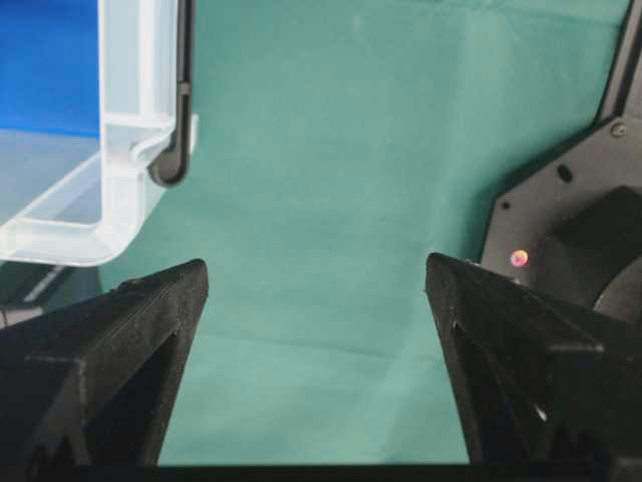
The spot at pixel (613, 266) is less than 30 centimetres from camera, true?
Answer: No.
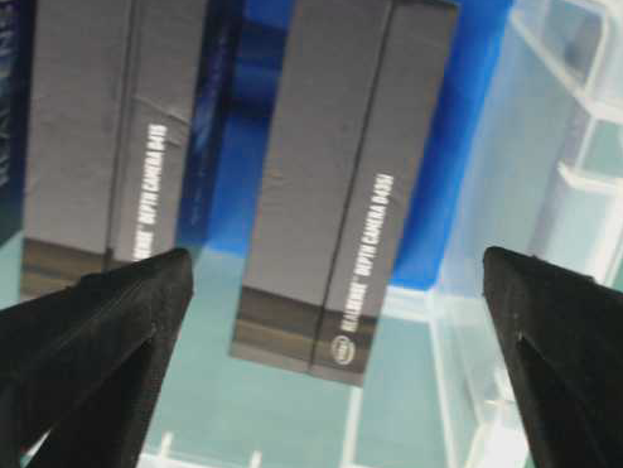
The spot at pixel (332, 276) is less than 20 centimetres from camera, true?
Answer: No.
